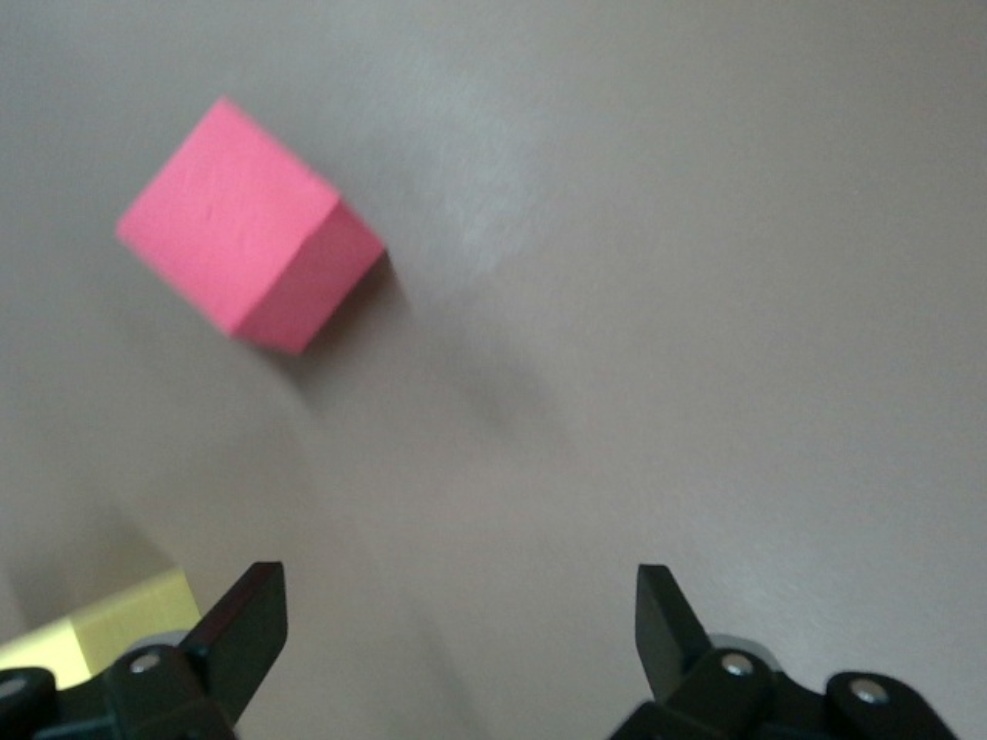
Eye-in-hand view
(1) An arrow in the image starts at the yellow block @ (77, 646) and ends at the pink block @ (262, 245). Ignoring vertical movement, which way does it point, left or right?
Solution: Right.
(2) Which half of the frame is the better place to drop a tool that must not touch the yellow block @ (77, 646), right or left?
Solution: Right.
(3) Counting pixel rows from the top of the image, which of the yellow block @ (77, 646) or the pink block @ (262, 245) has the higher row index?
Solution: The yellow block.
